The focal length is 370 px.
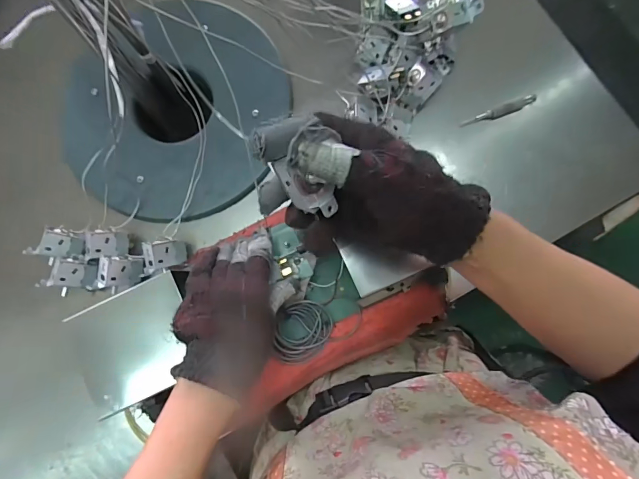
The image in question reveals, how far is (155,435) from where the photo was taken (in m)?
0.31

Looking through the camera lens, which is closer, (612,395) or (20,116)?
(612,395)

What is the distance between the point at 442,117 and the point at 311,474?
1.505 ft

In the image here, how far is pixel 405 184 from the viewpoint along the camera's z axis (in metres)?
0.24

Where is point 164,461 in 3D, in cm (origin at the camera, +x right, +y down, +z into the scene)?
(-12.5, 17.9, 29.6)

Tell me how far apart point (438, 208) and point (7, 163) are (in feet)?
2.43

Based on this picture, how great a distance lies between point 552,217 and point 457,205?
303 millimetres

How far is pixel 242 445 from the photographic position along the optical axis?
1.467 ft

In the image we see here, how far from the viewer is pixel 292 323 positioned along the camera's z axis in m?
0.46

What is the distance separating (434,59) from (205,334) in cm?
40.6

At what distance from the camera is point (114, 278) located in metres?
0.43

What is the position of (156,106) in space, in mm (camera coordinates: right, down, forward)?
(-231, -189, 515)

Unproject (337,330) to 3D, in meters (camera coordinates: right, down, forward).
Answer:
(0.021, 0.111, 0.461)

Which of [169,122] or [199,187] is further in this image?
[169,122]

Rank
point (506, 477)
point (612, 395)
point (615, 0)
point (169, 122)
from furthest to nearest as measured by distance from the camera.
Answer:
1. point (615, 0)
2. point (169, 122)
3. point (612, 395)
4. point (506, 477)

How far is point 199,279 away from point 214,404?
0.11m

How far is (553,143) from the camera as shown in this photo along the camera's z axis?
491mm

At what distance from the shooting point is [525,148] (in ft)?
1.63

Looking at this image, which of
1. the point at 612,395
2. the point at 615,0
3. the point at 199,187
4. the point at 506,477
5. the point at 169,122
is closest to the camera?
the point at 506,477

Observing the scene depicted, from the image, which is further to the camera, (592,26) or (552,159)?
(592,26)

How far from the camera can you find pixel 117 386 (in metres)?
0.72

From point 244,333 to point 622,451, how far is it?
0.27 m

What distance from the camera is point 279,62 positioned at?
1.651 feet
